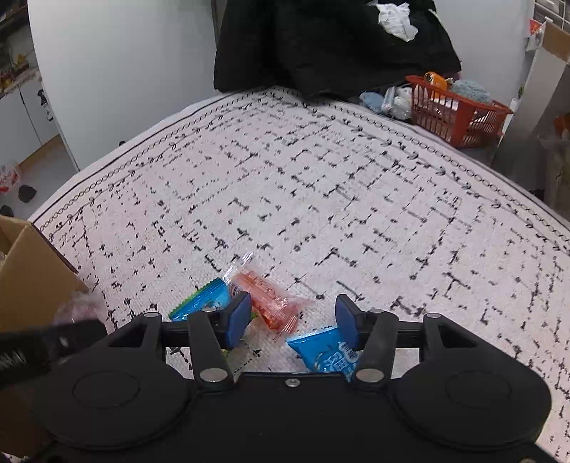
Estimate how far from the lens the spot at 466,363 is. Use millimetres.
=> The camera is 53 millimeters from the spot at 466,363.
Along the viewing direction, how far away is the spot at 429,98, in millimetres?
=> 320 millimeters, roughly.
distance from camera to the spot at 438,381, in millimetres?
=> About 49 millimeters.
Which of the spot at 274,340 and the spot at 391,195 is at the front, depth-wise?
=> The spot at 274,340 is in front.
